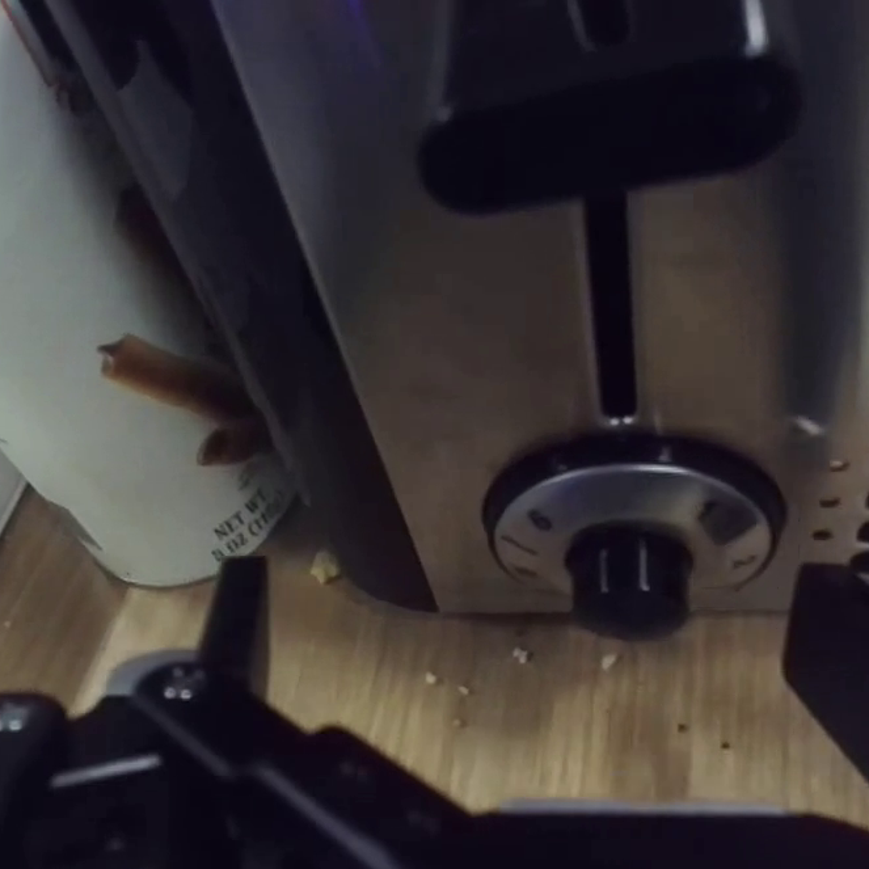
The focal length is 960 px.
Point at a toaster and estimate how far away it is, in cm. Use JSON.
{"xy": [712, 302], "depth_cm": 13.4}
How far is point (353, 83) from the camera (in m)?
0.112
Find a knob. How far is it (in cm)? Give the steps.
Location: (632, 583)
Edges: (570, 581), (688, 581)
Size in the image = 688 − 570 = 118 px
Real size ≈ 2.0 cm
Depth = focal length × real size ÷ size in the image = 960 × 2.0 ÷ 118 = 16.3 cm
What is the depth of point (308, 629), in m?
0.235
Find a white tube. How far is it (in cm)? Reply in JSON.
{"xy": [4, 289], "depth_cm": 17.2}
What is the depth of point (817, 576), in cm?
15.2
